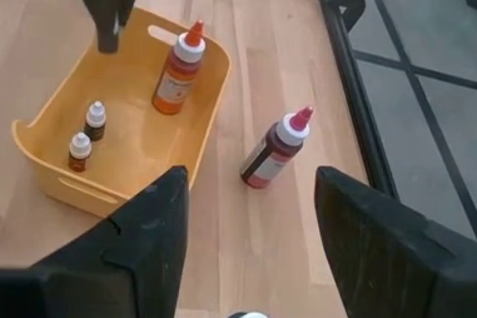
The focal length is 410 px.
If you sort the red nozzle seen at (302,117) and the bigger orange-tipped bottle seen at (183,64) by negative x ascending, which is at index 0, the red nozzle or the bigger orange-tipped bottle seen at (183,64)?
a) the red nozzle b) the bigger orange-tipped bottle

a) the red nozzle

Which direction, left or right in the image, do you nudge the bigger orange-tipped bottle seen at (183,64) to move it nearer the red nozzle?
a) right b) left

a) right

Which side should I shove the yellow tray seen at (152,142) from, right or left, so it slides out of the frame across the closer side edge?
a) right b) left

a) right

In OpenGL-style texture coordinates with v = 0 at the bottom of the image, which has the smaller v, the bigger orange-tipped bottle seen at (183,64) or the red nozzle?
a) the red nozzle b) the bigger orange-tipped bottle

a) the red nozzle

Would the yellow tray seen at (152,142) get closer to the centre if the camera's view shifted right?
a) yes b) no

b) no

